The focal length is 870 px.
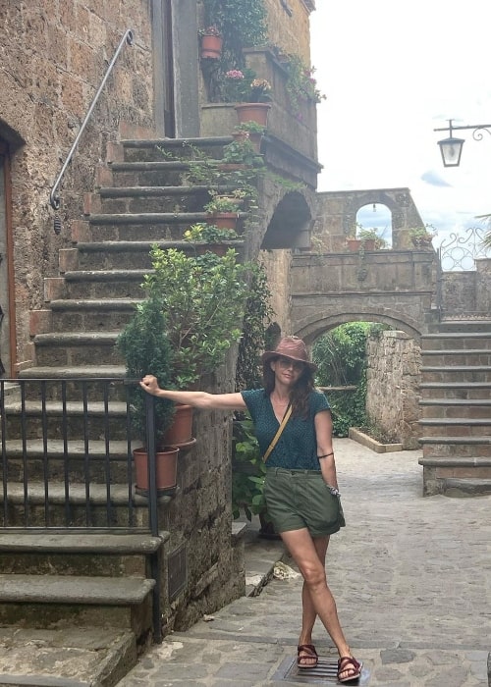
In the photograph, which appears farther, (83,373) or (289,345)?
(83,373)

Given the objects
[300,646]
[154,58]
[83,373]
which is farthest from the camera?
[154,58]

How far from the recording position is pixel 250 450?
7.32 meters

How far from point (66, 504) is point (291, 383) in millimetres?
1428

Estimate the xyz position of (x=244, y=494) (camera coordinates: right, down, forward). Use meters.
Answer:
(-0.01, 1.27, 7.34)

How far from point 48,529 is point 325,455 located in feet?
5.03

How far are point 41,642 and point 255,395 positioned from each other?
1.49 meters

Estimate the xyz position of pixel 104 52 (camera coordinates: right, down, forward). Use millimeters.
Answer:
(-1250, -2582, 7711)

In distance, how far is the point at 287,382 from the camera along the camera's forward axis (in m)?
4.07

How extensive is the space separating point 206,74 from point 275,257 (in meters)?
5.89

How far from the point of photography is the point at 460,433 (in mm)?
10875

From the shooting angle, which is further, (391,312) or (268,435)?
(391,312)

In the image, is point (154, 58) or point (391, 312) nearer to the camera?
point (154, 58)

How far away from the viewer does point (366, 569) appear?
7.50 metres

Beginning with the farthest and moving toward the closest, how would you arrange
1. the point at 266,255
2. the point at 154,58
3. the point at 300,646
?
the point at 266,255 > the point at 154,58 > the point at 300,646

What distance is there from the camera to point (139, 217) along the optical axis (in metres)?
7.22

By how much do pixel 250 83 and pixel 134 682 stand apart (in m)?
6.50

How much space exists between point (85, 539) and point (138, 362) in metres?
0.93

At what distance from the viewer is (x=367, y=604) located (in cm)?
632

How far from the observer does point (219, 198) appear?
705cm

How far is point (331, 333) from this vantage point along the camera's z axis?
2297 cm

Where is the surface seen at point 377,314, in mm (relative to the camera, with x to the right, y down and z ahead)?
(2829, -621, 18625)

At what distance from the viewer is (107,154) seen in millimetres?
7852
